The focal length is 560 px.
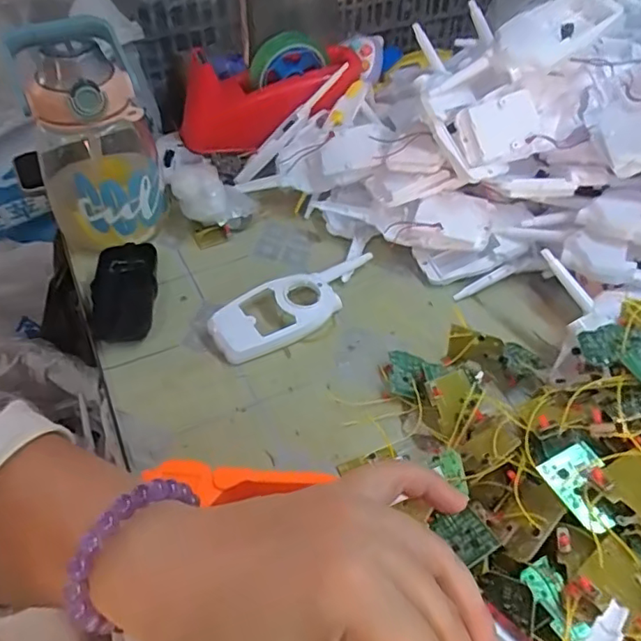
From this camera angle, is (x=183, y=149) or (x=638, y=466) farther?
(x=183, y=149)

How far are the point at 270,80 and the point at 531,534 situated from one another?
0.50 m

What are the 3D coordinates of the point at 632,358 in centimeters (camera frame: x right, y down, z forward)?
(18.4, 2.2, 34.1)

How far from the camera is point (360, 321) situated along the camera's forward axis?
48.3cm

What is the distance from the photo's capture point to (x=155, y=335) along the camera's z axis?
0.47 metres

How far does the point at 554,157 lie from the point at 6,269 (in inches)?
27.45

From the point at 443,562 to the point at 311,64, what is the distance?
546mm

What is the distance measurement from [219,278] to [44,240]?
0.36 meters

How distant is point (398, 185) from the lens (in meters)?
0.50

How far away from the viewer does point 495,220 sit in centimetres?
50.0

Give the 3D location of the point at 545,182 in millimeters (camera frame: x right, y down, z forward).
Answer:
(185, -114, 468)

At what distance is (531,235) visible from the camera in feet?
1.60

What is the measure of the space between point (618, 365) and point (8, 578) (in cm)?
34.9

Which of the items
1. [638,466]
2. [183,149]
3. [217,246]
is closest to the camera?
[638,466]

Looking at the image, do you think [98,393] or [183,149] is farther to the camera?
[98,393]

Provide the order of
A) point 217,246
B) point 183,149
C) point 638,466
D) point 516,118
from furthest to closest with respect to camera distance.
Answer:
point 183,149 → point 217,246 → point 516,118 → point 638,466

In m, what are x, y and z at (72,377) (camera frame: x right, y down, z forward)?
(-0.322, 0.074, 0.709)

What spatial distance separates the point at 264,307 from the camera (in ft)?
1.64

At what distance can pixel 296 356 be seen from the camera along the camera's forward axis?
0.45m

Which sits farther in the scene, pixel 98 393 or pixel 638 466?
pixel 98 393

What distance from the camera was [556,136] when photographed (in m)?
0.51

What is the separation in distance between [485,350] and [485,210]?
14.6 centimetres

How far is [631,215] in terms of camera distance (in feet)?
1.41
